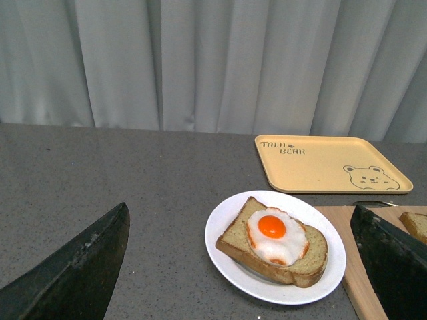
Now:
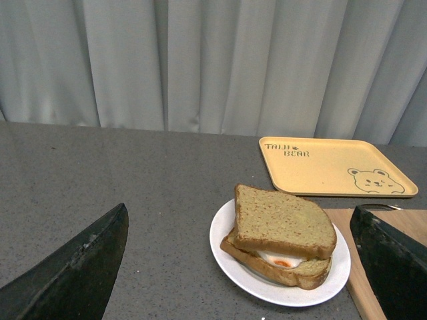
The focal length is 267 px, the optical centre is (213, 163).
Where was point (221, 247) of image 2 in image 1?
[216, 246]
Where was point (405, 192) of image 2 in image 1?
[400, 188]
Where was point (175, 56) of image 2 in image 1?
[169, 55]
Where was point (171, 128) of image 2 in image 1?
[166, 127]
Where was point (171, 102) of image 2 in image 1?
[166, 101]
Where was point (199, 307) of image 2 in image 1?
[194, 306]
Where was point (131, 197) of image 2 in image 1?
[126, 197]
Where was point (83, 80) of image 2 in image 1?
[77, 80]
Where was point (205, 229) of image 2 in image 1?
[201, 228]
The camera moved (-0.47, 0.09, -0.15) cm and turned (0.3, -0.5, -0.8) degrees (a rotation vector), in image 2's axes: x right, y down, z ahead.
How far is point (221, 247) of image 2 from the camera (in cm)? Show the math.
Match in image 1: (216, 246)
Lens distortion: small
Corrected for the turn = (216, 246) rotated by (-0.3, 0.5, 0.8) degrees = (217, 248)
Parallax in x = 217 - 221 = -4 px, too small to triangulate
Depth ≈ 37.2 cm
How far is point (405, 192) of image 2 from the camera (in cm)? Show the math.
Match in image 1: (400, 188)
Lens distortion: small
Corrected for the turn = (400, 188) rotated by (-0.3, 0.5, 0.8) degrees = (403, 192)
Parallax in x = 403 - 405 = -2 px, too small to triangulate
Depth ≈ 56.6 cm
